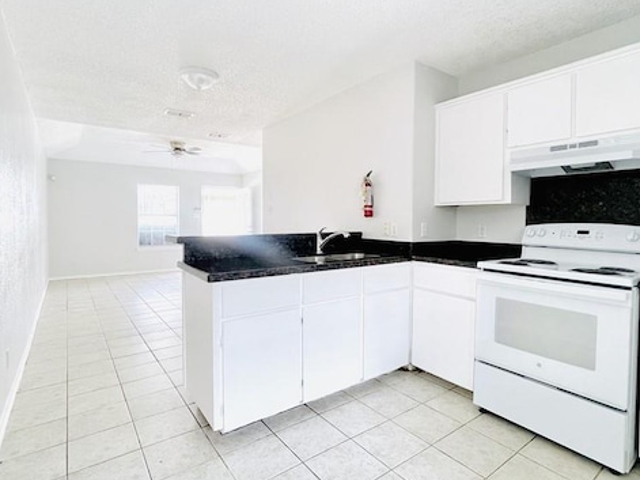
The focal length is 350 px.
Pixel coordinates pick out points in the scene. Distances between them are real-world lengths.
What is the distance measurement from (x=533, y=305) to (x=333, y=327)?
48.2 inches

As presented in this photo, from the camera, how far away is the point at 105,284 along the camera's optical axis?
22.7ft

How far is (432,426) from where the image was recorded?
2.16 m

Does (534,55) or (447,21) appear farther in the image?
(534,55)

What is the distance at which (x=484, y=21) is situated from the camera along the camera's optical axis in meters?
2.22

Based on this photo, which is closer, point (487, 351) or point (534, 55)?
point (487, 351)

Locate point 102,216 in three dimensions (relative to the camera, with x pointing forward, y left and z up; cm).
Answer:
(779, 456, 51)

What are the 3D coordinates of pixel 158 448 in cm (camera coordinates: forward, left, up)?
(205, 88, -114)

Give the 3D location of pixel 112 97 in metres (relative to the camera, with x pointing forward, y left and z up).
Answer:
(3.77, 2.14, 1.49)

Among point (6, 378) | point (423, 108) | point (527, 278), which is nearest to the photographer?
point (527, 278)

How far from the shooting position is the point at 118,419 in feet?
7.76

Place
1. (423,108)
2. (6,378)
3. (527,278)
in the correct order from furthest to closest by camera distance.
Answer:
(423,108), (6,378), (527,278)

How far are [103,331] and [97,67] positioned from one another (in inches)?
109

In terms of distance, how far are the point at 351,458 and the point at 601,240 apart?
1.99 m

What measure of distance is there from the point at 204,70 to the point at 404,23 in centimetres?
174

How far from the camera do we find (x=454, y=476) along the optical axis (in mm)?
1740

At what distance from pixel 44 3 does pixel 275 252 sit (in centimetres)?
210

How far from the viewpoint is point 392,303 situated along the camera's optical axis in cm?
267

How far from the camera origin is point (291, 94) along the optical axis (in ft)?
11.9

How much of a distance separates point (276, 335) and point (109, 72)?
9.10 ft

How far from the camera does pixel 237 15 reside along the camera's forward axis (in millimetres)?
2265

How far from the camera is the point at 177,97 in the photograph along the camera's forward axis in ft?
12.4

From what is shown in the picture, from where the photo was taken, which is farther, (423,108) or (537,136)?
(423,108)
